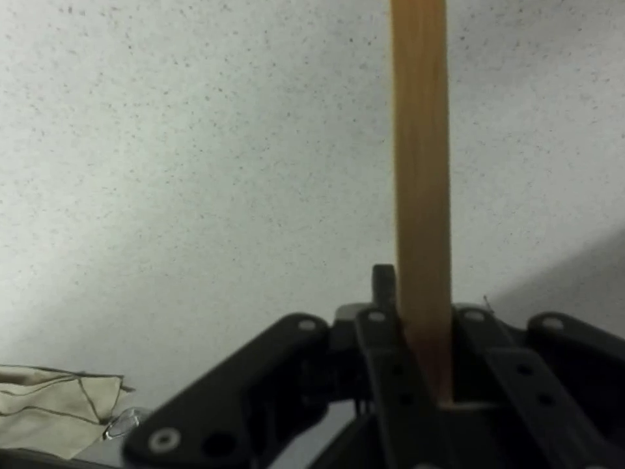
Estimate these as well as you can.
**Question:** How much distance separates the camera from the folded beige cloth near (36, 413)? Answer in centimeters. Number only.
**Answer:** 53.1

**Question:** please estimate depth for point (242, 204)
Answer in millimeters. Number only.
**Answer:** 357

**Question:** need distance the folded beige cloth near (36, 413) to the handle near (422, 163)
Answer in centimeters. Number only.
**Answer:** 57.6

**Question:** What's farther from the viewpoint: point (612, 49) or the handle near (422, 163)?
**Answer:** point (612, 49)

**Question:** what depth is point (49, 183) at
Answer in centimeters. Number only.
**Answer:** 32.3

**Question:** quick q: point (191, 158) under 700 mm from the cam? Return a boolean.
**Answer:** true

